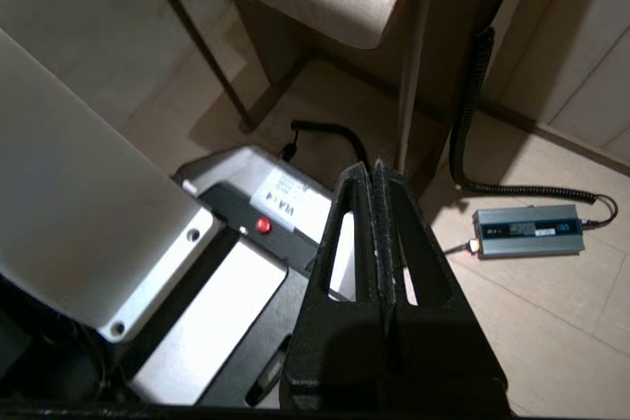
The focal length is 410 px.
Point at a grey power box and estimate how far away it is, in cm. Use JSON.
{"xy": [525, 232], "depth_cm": 92.2}
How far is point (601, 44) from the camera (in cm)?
68.8
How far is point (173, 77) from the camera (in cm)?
126.5
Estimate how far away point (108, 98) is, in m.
1.27
